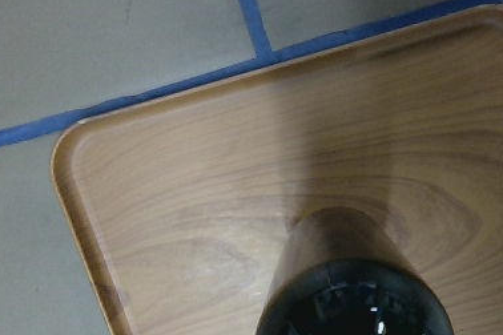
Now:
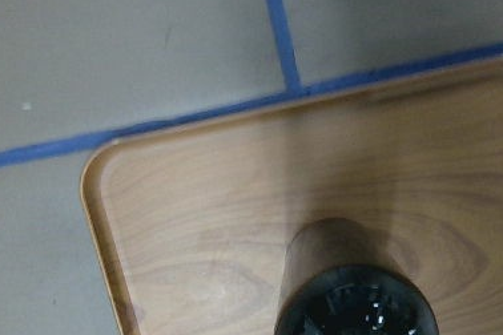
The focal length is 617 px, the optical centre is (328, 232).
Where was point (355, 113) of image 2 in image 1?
[331, 76]
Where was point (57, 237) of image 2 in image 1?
[34, 224]
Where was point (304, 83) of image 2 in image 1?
[274, 47]
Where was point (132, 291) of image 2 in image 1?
[114, 275]
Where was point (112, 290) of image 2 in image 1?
[93, 275]
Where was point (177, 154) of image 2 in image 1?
[149, 131]
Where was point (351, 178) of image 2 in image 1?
[331, 145]
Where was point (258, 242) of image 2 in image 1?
[240, 217]
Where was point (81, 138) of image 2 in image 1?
[50, 121]
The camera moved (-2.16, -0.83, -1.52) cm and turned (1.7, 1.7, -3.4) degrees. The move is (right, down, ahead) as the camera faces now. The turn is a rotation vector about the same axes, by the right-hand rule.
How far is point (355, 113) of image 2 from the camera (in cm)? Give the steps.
Match in image 1: (331, 76)
Lens distortion: small
With the camera's turn undone = (331, 76) rotated by (-1.7, -1.7, 3.4) degrees = (321, 95)
Shift in x = 321 - 355 = -34 px
Pixels from centre = 321 - 328 = -7 px
Depth = (focal length * move right - pixels from centre * move ahead) / shift = (617 * (-2.16) - (-7) * (-1.52)) / (-34) = (-1332.72 - 10.64) / (-34) = -1343.36 / (-34) = 39.5 cm
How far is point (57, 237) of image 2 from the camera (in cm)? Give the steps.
Match in image 1: (34, 224)
Lens distortion: small
With the camera's turn undone = (34, 224) rotated by (-1.7, -1.7, 3.4) degrees = (12, 224)
Shift in x = 12 - 57 = -45 px
Pixels from centre = 12 - 328 = -316 px
Depth = (focal length * move right - pixels from centre * move ahead) / shift = (617 * (-2.16) - (-316) * (-1.52)) / (-45) = (-1332.72 - 480.32) / (-45) = -1813.04 / (-45) = 40.3 cm
